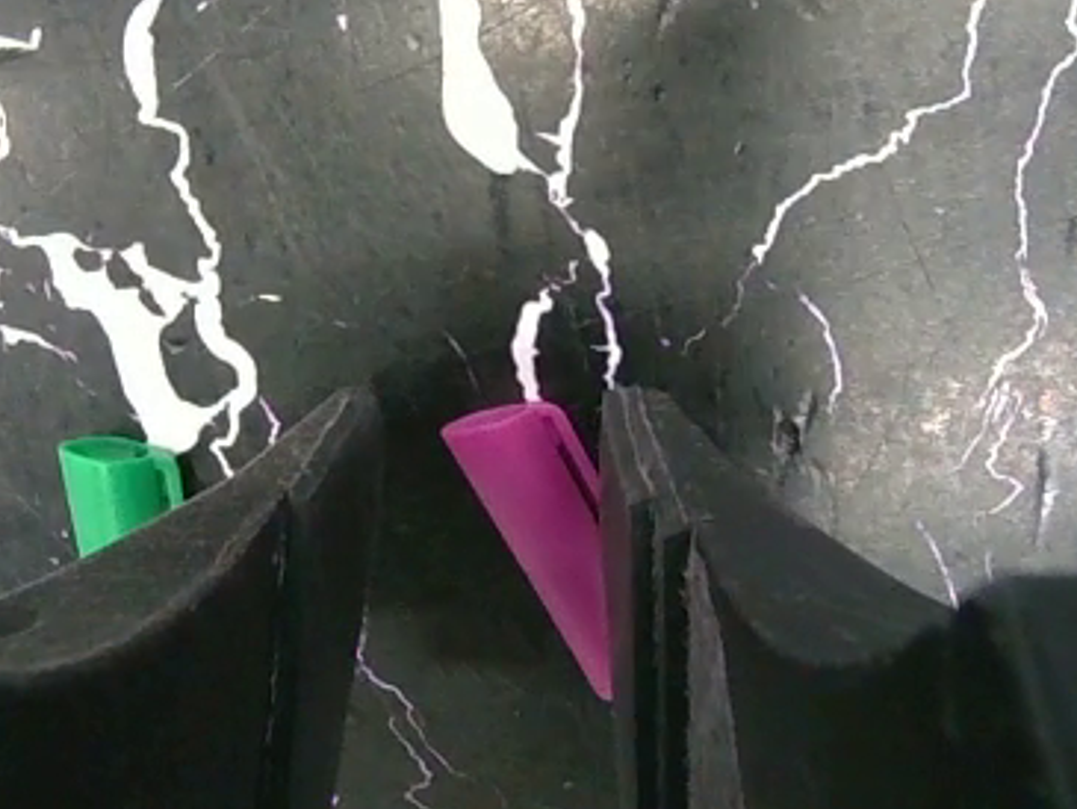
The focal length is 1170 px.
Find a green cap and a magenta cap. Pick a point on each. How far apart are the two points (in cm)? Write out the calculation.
Green cap: at (119, 482), depth ≈ 15.3 cm
Magenta cap: at (526, 462), depth ≈ 14.8 cm
Difference in the image plane ≈ 5.4 cm
Depth difference = 15.3 - 14.8 = 0.5 cm
Distance = sqrt(difference in the image plane^2 + depth difference^2) = sqrt(5.4^2 + 0.5^2) = 5.4 cm
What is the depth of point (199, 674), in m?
0.07
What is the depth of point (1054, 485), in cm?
14.8
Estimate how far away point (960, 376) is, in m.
0.15
